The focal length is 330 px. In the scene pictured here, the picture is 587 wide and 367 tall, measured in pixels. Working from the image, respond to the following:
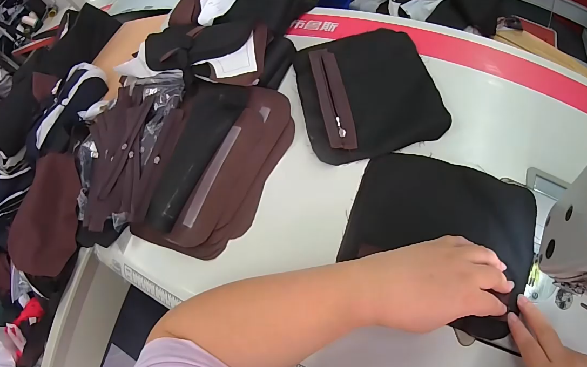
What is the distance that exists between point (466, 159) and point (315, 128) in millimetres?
185

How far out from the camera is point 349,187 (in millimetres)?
376

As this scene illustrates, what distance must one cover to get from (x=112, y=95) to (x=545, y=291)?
2.556 ft

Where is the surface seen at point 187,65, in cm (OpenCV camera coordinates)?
(-15.7, -18.1, 46.1)

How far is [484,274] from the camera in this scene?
24.5cm

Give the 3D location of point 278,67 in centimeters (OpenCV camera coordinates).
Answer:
(-2.1, -16.8, 46.1)

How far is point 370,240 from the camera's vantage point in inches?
13.50

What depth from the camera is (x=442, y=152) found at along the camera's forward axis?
359mm

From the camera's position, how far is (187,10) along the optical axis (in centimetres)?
52.2

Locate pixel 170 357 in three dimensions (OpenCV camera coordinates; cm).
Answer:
(-10.6, 14.4, 24.0)

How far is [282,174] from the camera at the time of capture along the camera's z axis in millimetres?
406

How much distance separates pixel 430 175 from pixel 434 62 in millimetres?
172

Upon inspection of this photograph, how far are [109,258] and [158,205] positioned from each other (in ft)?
0.421

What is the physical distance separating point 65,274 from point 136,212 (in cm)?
17.7

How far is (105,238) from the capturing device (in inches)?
16.59

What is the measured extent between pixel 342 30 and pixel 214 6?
21.1cm

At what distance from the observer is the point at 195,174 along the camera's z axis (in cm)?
42.4

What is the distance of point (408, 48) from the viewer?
434 millimetres
